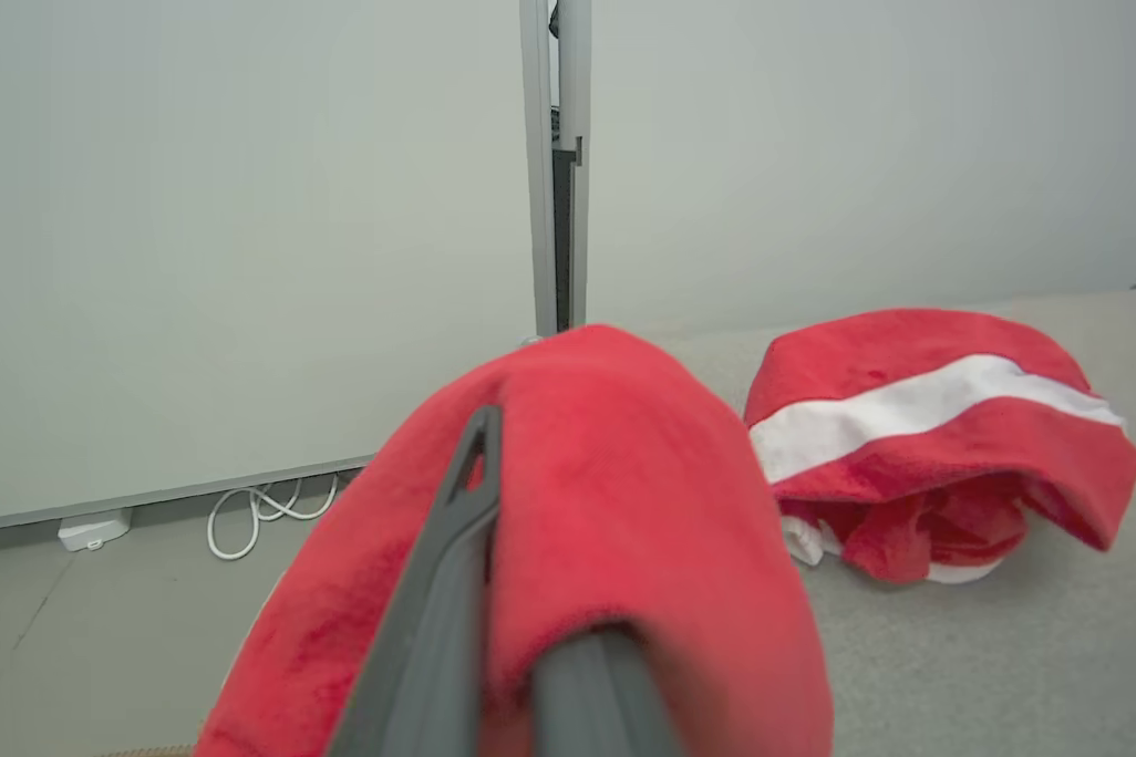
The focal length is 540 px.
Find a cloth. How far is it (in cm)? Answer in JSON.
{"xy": [931, 424], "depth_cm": 22.6}
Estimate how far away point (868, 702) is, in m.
0.214
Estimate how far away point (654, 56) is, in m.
0.592
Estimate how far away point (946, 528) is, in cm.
24.3
